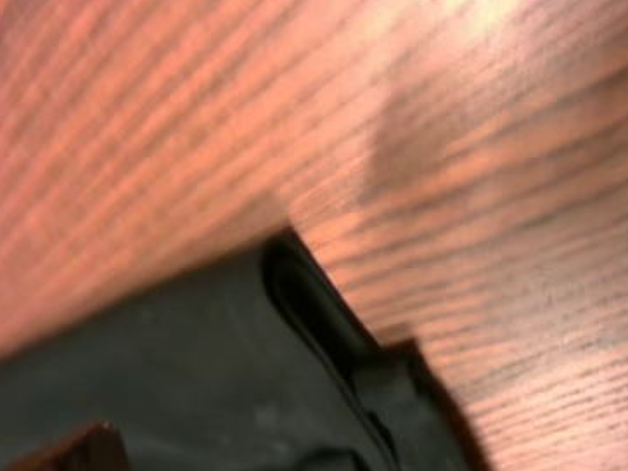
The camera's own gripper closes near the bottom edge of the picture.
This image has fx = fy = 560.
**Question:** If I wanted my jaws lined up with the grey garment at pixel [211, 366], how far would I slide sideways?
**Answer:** Left by 0.069 metres

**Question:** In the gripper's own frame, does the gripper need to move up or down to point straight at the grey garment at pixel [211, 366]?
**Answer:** Down

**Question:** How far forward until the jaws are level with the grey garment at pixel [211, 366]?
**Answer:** ~0.110 metres

